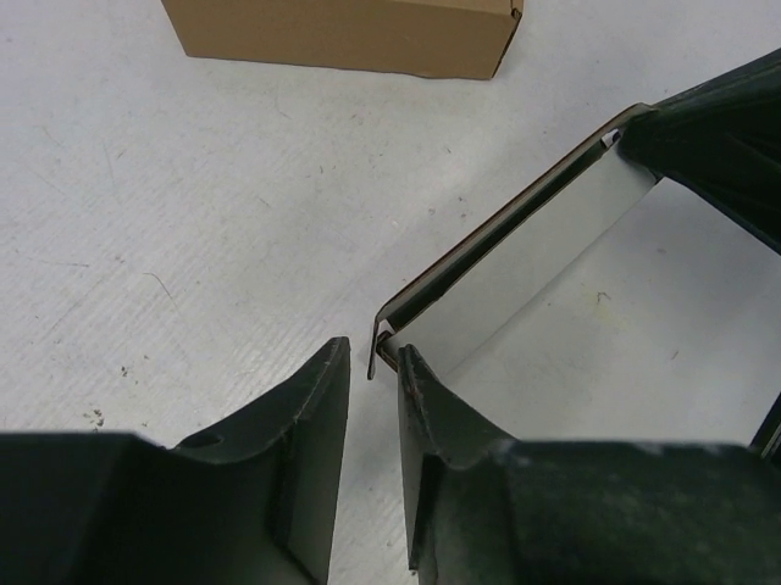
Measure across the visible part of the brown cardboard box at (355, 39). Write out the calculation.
Actual span: about 17.7 cm
Endpoints: (179, 39), (510, 39)
Apparent span = 510 - 179 = 331 px
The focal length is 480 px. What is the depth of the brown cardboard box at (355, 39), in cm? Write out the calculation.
Depth = focal length * actual span / apparent span = 480 * 17.7 / 331 = 25.7 cm
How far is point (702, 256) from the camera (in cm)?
26.4
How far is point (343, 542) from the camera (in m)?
0.224
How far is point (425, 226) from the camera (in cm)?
25.8
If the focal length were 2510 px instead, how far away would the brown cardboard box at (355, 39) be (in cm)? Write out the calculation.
Depth = focal length * actual span / apparent span = 2510 * 17.7 / 331 = 134.2 cm
